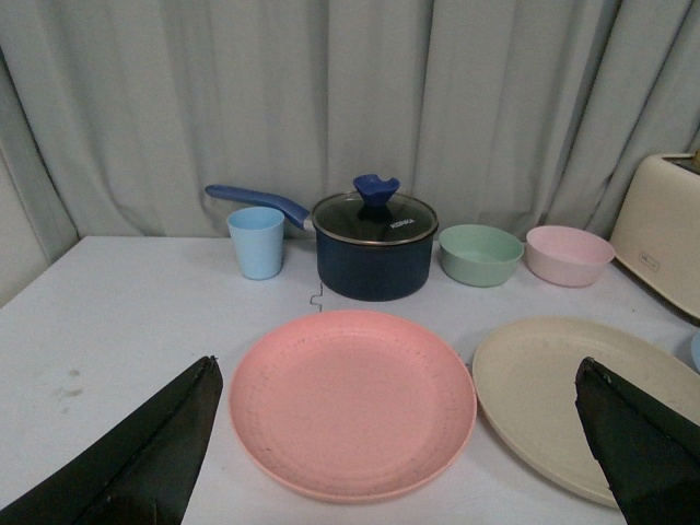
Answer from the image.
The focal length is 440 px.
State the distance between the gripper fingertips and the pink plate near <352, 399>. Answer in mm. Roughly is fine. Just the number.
346
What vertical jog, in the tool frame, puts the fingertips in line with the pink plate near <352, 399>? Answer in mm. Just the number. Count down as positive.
258
